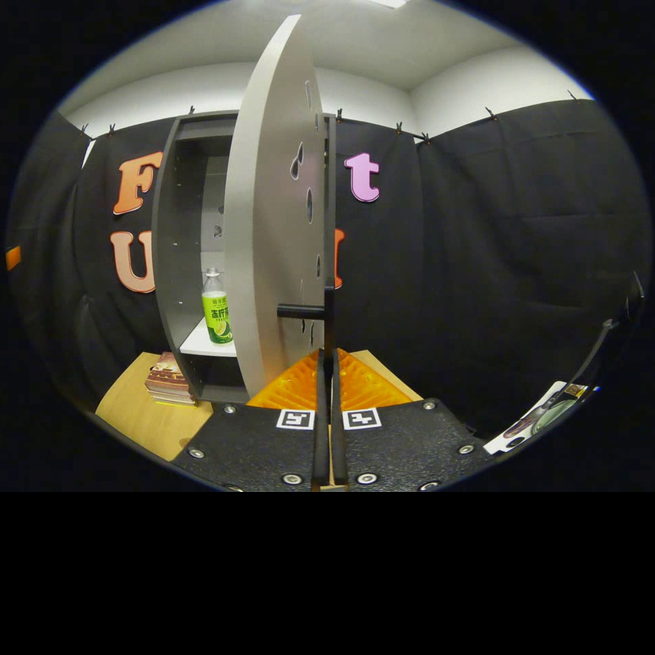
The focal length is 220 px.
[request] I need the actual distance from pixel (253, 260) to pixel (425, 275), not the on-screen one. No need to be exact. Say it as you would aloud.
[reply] one hundred eight centimetres
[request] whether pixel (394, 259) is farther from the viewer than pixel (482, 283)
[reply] yes
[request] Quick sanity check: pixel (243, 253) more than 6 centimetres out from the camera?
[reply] yes
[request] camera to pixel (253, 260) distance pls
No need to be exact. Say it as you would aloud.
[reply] nine centimetres
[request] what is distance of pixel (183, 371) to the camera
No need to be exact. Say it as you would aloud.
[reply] twenty-three centimetres
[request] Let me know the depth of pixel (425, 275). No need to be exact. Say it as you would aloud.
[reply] one hundred two centimetres
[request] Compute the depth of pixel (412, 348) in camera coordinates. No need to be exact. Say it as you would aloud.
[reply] one hundred one centimetres
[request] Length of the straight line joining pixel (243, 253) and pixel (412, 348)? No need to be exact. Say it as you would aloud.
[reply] one hundred twenty-two centimetres
